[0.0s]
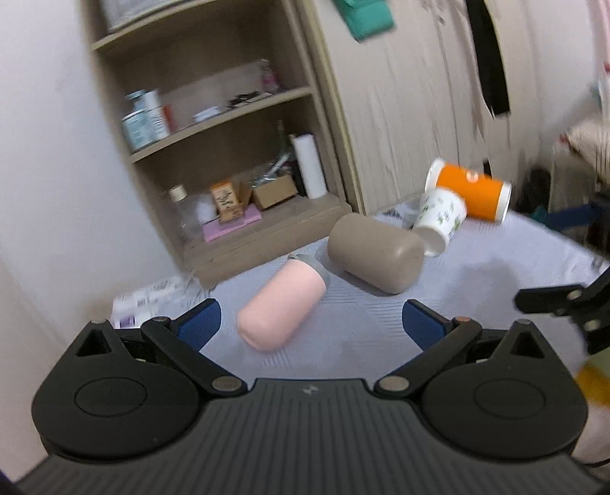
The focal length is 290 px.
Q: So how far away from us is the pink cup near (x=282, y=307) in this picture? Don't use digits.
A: twelve inches
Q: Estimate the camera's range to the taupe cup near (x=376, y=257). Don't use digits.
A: twelve inches
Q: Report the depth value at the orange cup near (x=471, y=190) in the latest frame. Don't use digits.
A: fifteen inches
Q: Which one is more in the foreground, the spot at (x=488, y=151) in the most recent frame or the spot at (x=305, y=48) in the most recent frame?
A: the spot at (x=305, y=48) in the most recent frame
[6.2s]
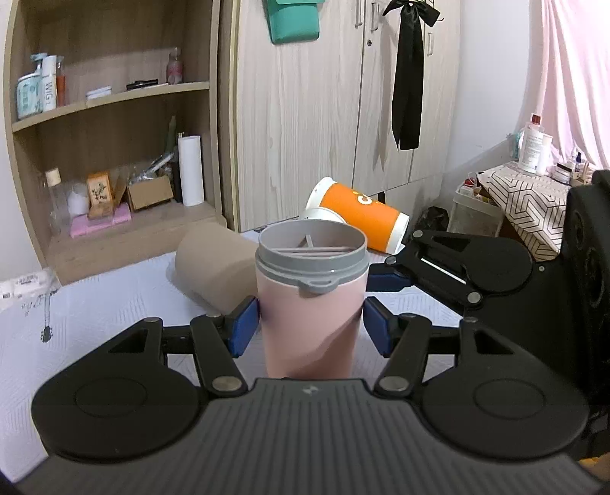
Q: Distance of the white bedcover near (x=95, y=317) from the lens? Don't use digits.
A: nine inches
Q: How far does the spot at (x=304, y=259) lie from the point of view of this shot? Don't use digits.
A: five inches
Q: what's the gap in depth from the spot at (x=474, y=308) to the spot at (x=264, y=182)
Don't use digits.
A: twenty-two inches
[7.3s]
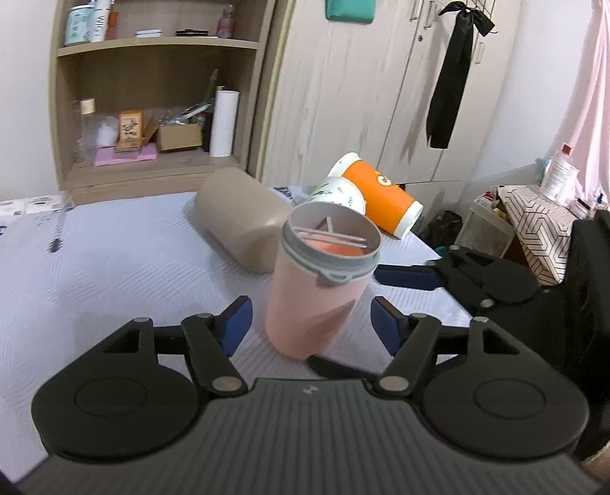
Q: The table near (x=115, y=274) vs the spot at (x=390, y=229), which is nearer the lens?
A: the table near (x=115, y=274)
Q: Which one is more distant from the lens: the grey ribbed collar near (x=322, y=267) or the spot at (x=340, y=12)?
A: the spot at (x=340, y=12)
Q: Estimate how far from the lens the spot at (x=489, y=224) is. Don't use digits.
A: thirty-six inches
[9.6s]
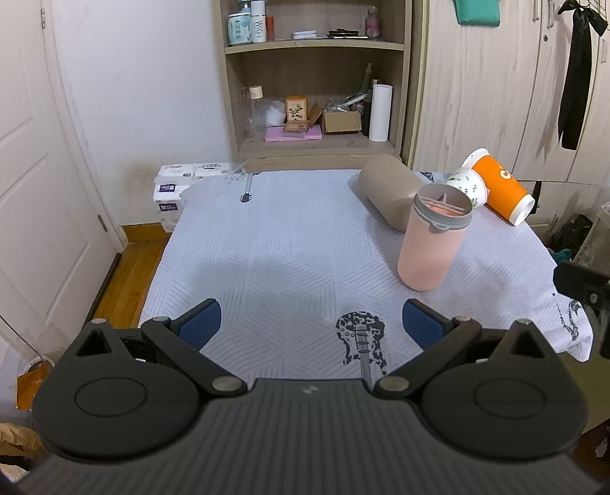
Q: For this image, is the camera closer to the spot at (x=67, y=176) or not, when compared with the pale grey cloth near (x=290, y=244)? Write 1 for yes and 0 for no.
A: 0
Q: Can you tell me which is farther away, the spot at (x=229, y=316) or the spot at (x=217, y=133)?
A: the spot at (x=217, y=133)
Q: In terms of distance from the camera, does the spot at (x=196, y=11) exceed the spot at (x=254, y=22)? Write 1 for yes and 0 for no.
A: 1
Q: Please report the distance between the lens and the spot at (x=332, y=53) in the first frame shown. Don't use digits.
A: twenty-two inches
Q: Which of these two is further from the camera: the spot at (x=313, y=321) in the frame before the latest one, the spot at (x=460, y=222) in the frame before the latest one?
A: the spot at (x=460, y=222) in the frame before the latest one
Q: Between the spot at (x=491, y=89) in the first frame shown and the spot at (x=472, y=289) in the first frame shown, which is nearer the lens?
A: the spot at (x=472, y=289) in the first frame shown
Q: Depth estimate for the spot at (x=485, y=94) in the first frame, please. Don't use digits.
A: twenty-six inches
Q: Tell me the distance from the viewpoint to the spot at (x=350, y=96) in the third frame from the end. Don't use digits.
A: twenty-eight inches
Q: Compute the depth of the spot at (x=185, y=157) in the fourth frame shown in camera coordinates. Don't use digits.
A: forty-four inches
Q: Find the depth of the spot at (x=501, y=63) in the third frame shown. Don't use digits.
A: thirty-five inches
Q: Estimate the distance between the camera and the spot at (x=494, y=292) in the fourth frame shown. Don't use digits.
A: twelve inches
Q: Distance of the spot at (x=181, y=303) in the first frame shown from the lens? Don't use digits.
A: sixteen inches
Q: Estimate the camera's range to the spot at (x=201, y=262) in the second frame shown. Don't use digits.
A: ten inches
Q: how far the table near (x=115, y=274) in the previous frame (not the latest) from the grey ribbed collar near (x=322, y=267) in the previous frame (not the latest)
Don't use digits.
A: eight inches
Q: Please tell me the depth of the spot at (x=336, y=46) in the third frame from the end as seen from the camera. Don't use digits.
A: twenty-four inches
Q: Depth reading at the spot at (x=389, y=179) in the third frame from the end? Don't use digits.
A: forty inches
